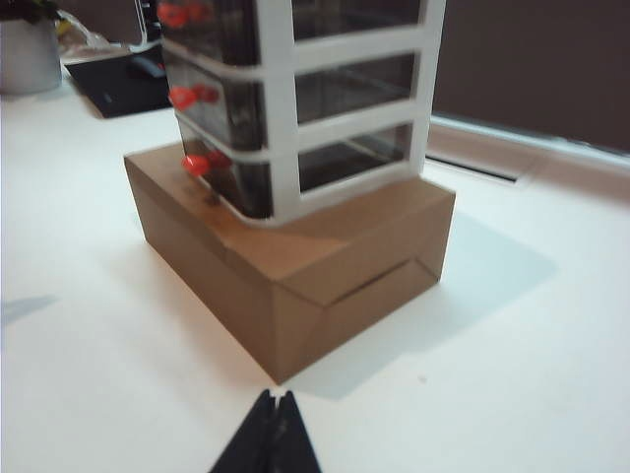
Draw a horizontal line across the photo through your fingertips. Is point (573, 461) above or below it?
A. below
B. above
A.
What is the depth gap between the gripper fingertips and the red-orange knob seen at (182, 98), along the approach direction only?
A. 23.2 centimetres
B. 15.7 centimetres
A.
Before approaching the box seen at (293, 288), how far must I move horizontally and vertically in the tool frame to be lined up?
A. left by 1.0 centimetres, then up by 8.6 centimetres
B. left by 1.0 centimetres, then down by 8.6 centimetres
B.
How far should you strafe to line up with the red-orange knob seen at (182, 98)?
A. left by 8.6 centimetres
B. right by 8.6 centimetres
A.
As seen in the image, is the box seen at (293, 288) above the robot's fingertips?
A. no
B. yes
B.
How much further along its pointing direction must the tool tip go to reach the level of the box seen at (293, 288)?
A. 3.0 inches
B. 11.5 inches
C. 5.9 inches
C.
